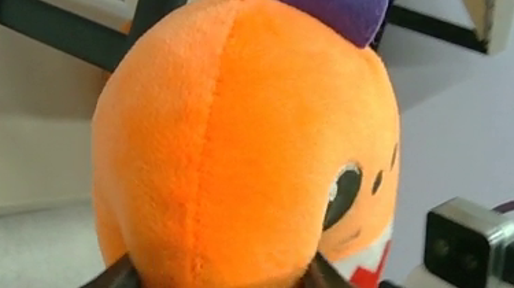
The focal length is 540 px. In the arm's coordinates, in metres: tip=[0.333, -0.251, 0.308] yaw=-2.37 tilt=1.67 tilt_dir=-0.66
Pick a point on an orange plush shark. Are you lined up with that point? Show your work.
Orange plush shark: at (246, 125)
Going straight down, the gripper lands at: (230, 249)
Error right in the image ≈ -0.039 m (measured parallel to the ground, though from here the point appears right of the landing spot)
Error up in the image ≈ -0.013 m (measured parallel to the ground, though from here the point appears above the landing spot)
Image right, in the arm's axes = (cos(yaw), sin(yaw)) = (cos(-2.37), sin(-2.37)) = (-0.717, -0.697)
Image up, in the arm's axes = (-sin(yaw), cos(yaw)) = (0.697, -0.717)
Move = error right × image right + error up × image up = -0.039 × (-0.717, -0.697) + (-0.013) × (0.697, -0.717) = (0.019, 0.037) m
Goal = tip + move = (0.333, -0.251) + (0.019, 0.037) = (0.352, -0.214) m
Length of the move = √(0.019² + 0.037²) = 0.042 m
Lined up (within 0.02 m)? 0.042 ≥ 0.02, so no
